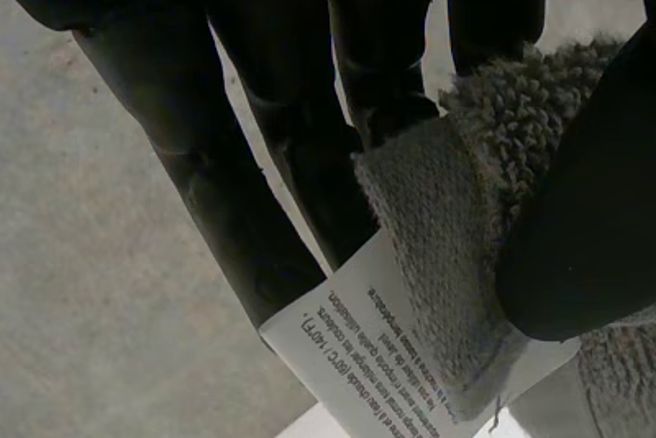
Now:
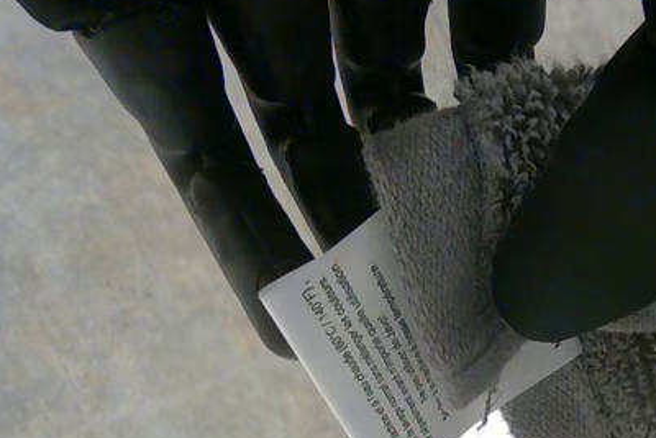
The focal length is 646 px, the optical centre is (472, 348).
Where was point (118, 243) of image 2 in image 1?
[63, 259]
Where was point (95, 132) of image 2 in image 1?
[8, 155]
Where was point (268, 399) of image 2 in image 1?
[244, 370]
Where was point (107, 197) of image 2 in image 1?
[39, 217]
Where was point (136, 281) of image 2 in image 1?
[91, 291]
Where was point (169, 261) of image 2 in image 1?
[117, 265]
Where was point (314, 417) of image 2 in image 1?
[290, 376]
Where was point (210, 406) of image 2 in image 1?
[193, 389]
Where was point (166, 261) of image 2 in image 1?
[114, 266]
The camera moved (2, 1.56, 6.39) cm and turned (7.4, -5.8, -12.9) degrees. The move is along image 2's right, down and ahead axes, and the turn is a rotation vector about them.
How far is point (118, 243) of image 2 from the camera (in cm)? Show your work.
In image 1: (63, 259)
Lens distortion: small
With the camera's turn undone = (63, 259) rotated by (-7.4, 5.8, 12.9) degrees = (173, 269)
Shift in x = 173 - 118 = 55 px
Pixels from centre = 173 - 472 = -299 px
Depth = (focal length × move right - pixels from centre × move ahead) / shift = (646 × 2 - (-299) × 6.39) / 55 = (1292 - (-1910.61)) / 55 = 3202.61 / 55 = 58.2 cm
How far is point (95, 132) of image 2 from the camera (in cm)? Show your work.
In image 1: (8, 155)
Lens distortion: small
With the camera's turn undone = (8, 155) rotated by (-7.4, 5.8, 12.9) degrees = (154, 169)
Shift in x = 154 - 95 = 59 px
Pixels from centre = 154 - 472 = -318 px
Depth = (focal length × move right - pixels from centre × move ahead) / shift = (646 × 2 - (-318) × 6.39) / 59 = (1292 - (-2032.02)) / 59 = 3324.02 / 59 = 56.3 cm
